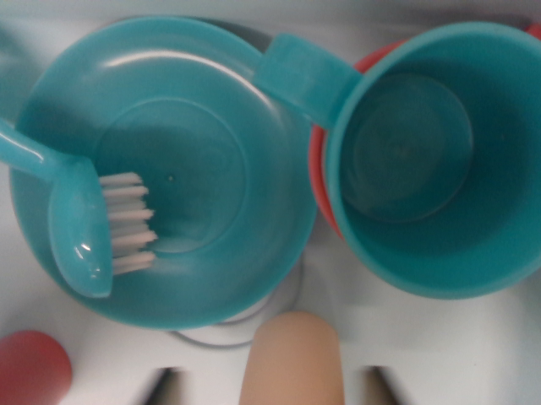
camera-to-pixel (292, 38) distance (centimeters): 10.6
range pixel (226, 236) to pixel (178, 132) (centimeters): 3.8
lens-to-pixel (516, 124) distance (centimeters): 12.9
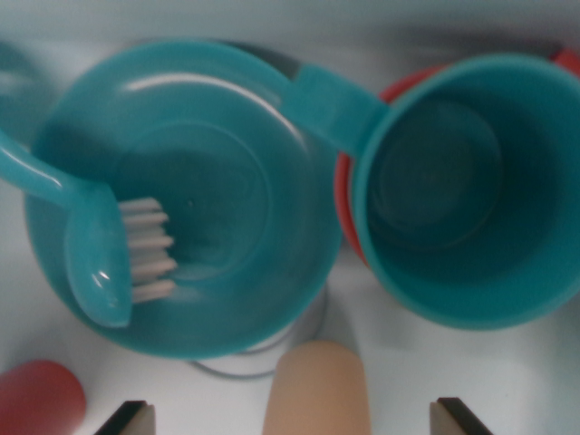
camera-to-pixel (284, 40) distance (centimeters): 16.3
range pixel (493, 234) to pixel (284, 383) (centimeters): 7.3
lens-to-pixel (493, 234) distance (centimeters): 15.3
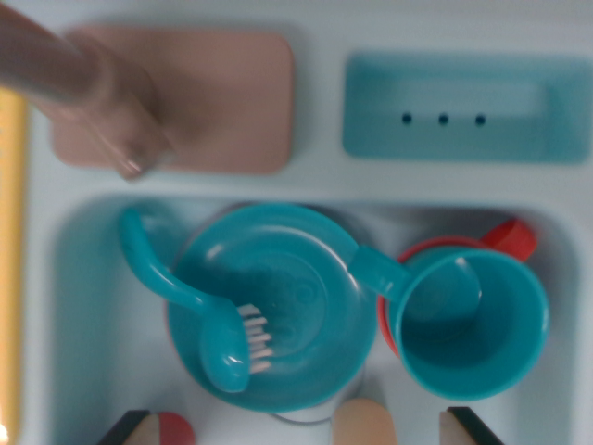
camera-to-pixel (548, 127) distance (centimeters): 24.3
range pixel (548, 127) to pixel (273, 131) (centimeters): 12.6
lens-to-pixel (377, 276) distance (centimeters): 21.1
